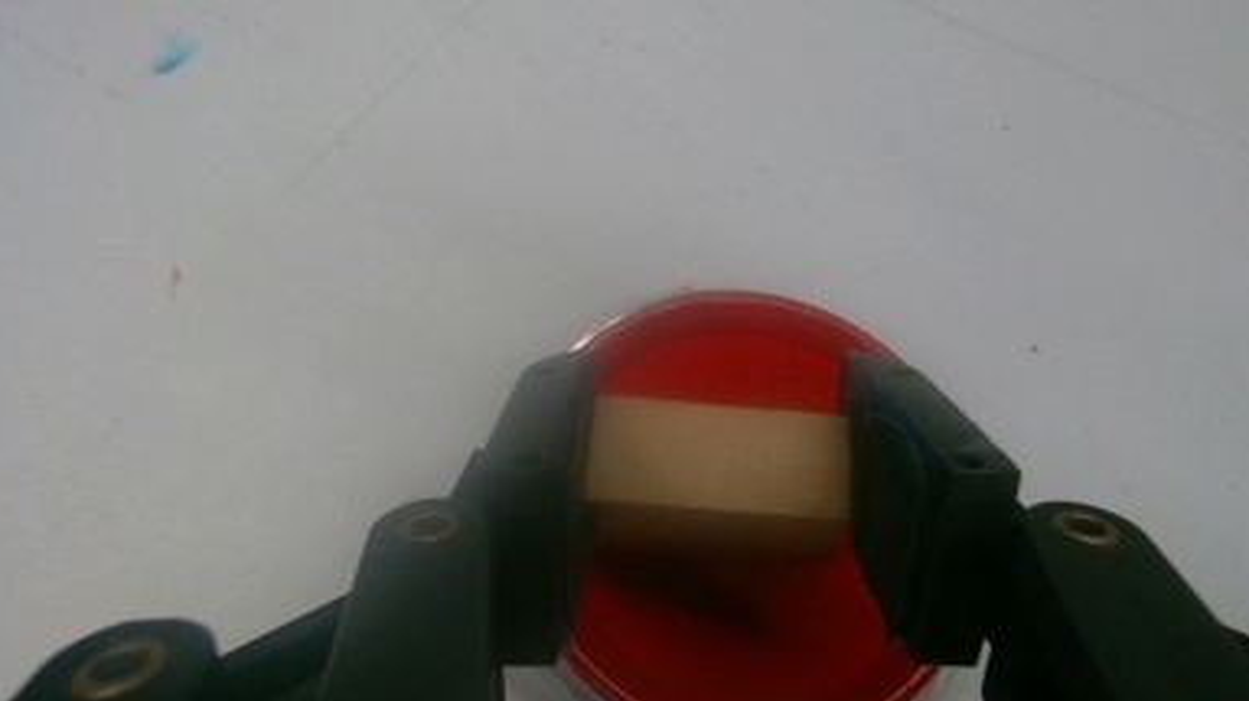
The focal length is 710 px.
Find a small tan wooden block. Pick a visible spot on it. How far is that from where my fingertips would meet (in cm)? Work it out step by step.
Where the fingertips would meet: at (713, 432), depth ≈ 11.2 cm
Small tan wooden block: at (715, 461), depth ≈ 8.6 cm
Forward = object depth − fingertip depth = 8.6 − 11.2 = -2.6 cm
Right of the fingertips ≈ -0.2 cm
Down from the fingertips ≈ 0.2 cm
Distance = √(forward² + right² + down²) = √((-2.6)² + (-0.2)² + 0.2²) = 2.6 cm
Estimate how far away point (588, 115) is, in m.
0.164
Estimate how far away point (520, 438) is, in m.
0.078
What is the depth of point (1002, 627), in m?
0.069
